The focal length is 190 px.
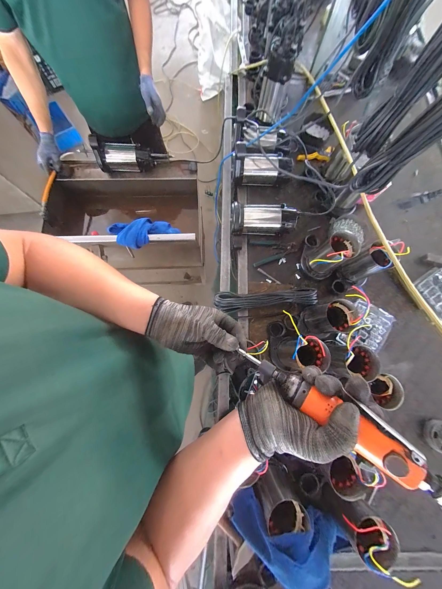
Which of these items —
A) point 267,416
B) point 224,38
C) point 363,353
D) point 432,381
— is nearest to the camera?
point 267,416

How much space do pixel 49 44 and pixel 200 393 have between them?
174.8 cm

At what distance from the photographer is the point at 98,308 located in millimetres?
300

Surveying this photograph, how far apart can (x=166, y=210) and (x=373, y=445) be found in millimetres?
1248

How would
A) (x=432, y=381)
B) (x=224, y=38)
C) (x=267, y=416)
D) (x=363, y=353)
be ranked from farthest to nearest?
1. (x=224, y=38)
2. (x=432, y=381)
3. (x=363, y=353)
4. (x=267, y=416)

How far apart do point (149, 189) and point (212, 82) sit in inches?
59.98

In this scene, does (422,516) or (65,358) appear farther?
(422,516)

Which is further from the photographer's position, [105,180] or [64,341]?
[105,180]

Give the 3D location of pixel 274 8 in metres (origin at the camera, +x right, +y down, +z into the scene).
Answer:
(0.195, -1.049, 0.715)

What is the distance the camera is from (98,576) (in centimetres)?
15.6

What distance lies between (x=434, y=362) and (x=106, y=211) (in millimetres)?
1677

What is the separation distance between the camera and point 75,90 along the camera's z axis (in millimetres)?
805

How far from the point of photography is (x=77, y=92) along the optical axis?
31.84 inches

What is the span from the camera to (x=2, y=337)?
0.178 meters

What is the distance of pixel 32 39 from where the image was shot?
0.673m

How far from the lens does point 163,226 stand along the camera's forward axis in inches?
26.22

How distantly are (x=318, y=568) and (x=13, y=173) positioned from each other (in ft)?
8.193

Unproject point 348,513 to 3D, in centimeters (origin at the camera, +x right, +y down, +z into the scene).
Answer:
(33.6, 57.8, 51.5)

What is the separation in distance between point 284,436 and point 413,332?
0.796m

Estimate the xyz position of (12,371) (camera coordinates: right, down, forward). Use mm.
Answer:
(-187, 70, 175)

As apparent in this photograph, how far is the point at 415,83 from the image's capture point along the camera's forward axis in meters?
0.348

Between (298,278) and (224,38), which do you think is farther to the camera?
(224,38)

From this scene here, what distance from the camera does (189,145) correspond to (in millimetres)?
1738
